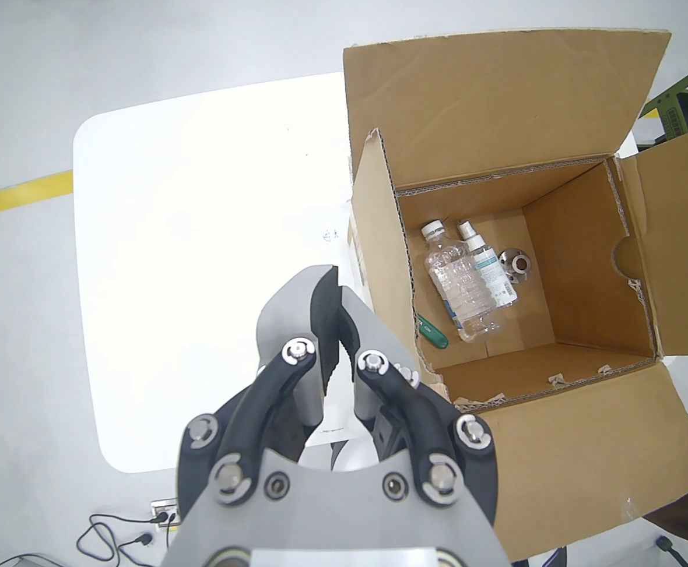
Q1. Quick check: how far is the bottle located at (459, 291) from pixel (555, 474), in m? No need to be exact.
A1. The distance of the bottle located at (459, 291) from pixel (555, 474) is about 0.23 m.

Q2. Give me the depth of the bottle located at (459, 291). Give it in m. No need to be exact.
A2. The distance from the camera to the bottle located at (459, 291) is 0.39 m.

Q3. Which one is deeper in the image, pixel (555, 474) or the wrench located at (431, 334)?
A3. Comparing how far the wrench located at (431, 334) and pixel (555, 474) are from the camera, the farther is the wrench located at (431, 334).

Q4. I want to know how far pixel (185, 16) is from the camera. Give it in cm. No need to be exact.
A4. Along the camera's viewing axis, pixel (185, 16) is 114 cm out.

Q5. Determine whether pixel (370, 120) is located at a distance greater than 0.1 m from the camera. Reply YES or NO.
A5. YES

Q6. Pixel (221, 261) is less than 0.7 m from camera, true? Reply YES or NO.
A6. YES

